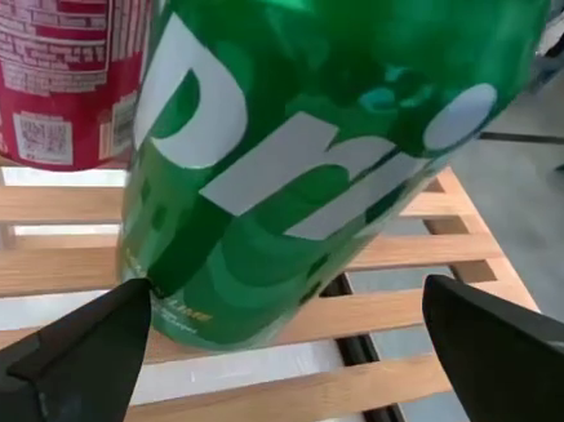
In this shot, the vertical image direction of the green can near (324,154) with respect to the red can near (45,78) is down.
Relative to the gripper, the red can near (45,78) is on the left.
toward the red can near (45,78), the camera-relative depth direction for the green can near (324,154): farther
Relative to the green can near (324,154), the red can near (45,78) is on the left in the image.
